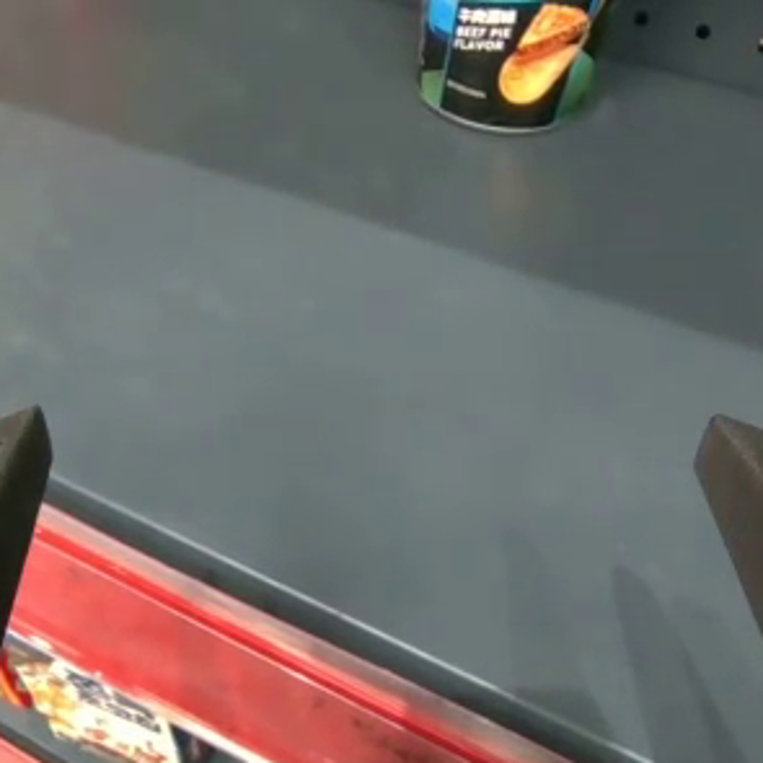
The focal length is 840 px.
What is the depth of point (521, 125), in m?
0.33
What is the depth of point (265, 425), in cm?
23.8
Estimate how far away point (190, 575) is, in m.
0.21
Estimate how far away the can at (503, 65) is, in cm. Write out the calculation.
Actual size ≈ 6.6 cm
Edge pixels: (420, 65), (593, 65)
Apparent size = 593 - 420 = 173 px
Distance = focal length · actual size / apparent size = 840 · 6.6 / 173 = 32.0 cm
